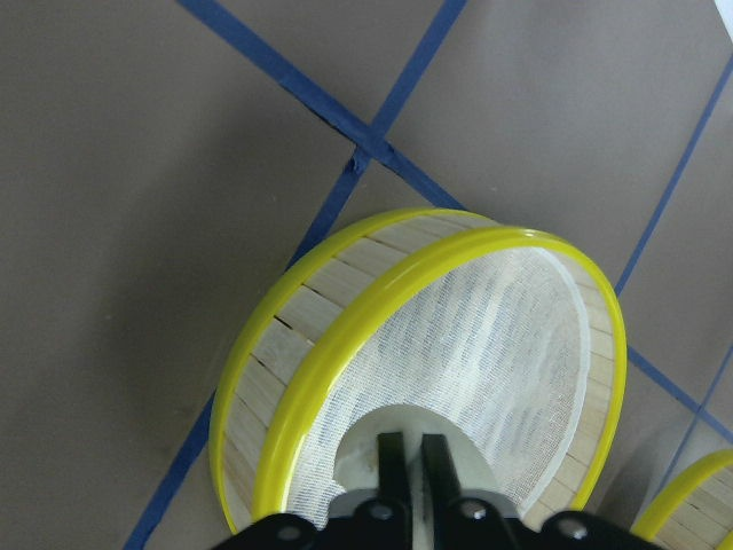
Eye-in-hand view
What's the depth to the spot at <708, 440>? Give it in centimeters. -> Somewhere near 55.5 cm.
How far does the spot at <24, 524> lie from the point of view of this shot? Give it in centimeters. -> It's about 20.7 cm away.
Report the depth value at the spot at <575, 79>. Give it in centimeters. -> Approximately 31.4 cm.
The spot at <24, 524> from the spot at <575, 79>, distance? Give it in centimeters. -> Around 35.1 cm.
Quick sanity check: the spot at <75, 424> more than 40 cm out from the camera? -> no
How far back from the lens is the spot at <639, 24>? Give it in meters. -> Roughly 0.333 m from the viewpoint.
